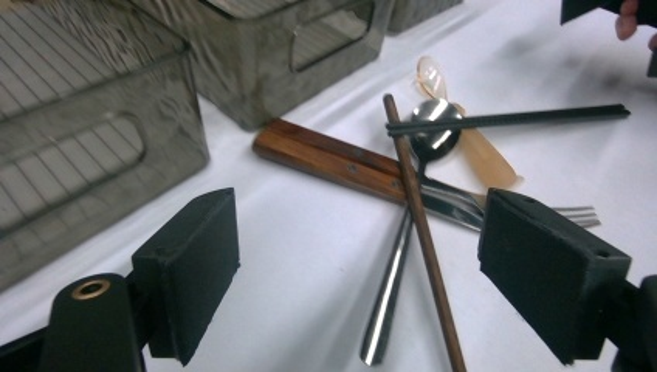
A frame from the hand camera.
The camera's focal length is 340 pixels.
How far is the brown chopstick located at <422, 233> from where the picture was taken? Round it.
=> roughly 18 centimetres
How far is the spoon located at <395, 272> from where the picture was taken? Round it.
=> roughly 18 centimetres
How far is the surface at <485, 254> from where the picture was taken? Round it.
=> roughly 10 centimetres
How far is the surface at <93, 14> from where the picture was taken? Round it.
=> roughly 21 centimetres
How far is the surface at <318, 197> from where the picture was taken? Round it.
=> roughly 20 centimetres
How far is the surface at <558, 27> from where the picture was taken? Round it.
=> roughly 38 centimetres
